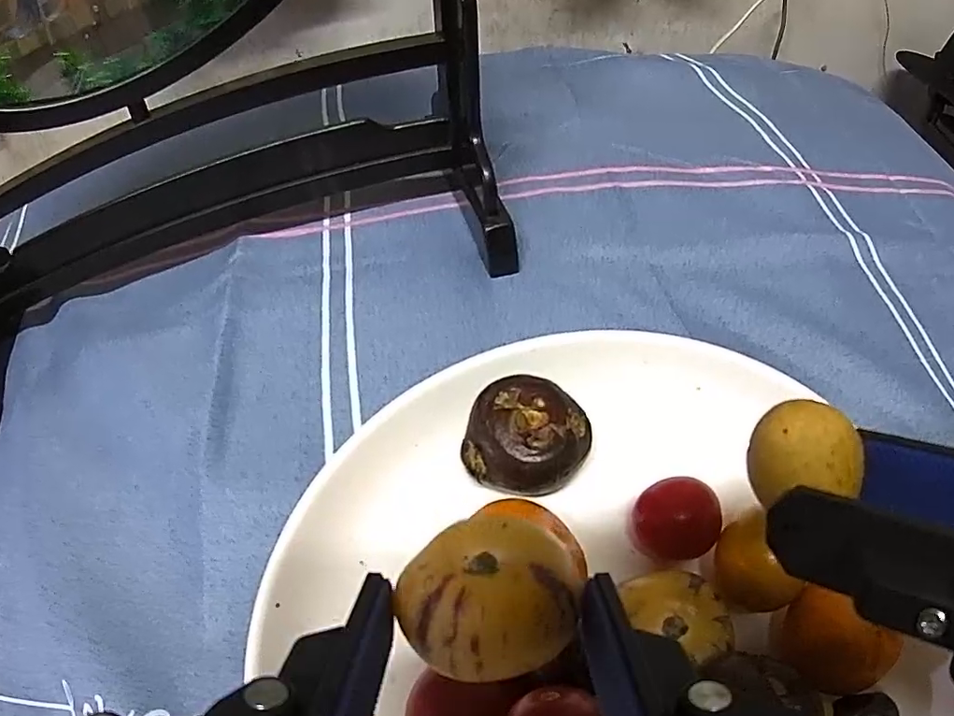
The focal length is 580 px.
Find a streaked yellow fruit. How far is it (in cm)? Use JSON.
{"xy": [491, 600], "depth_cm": 11.0}
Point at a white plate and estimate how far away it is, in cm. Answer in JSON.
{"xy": [392, 483], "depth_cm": 20.9}
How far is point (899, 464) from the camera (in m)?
0.096
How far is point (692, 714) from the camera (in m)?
0.073
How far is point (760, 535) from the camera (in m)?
0.174
